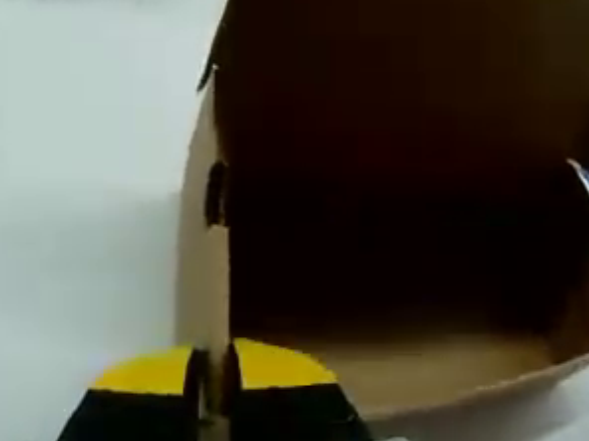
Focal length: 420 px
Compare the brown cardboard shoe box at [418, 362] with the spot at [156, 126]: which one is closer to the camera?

Looks like the brown cardboard shoe box at [418, 362].

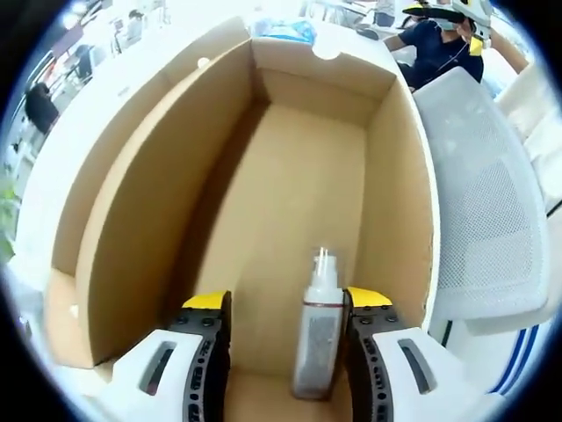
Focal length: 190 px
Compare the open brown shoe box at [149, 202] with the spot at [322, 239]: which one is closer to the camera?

Looks like the open brown shoe box at [149, 202].

